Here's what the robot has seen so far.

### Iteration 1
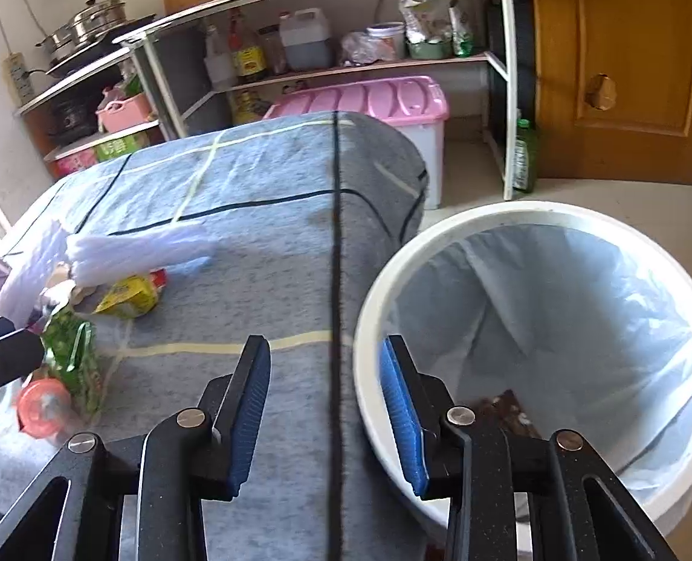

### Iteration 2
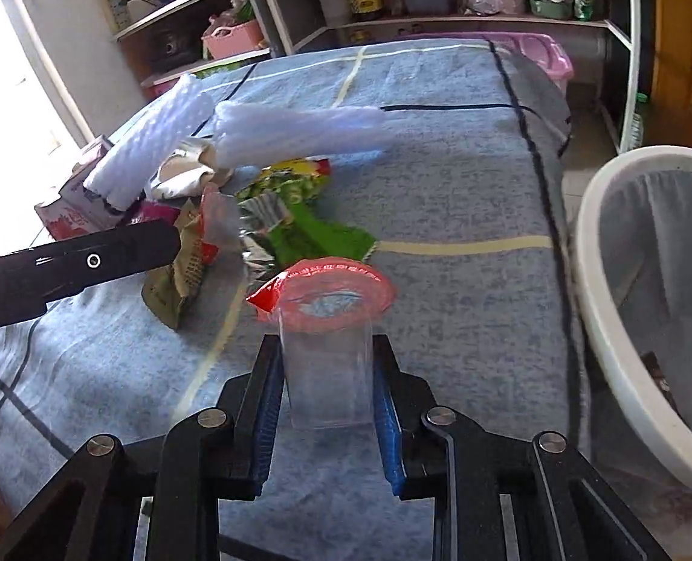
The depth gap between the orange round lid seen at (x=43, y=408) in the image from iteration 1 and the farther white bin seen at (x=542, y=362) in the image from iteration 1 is 14.5 cm.
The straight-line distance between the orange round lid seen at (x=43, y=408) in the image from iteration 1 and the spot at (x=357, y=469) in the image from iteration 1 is 18.5 cm.
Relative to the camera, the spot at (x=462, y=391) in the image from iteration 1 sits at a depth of 33.9 cm.
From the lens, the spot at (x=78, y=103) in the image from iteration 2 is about 100.1 cm away.
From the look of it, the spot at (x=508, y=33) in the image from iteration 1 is 70.0 cm from the camera.
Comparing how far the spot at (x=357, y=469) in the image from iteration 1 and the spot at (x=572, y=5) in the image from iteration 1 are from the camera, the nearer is the spot at (x=357, y=469) in the image from iteration 1.
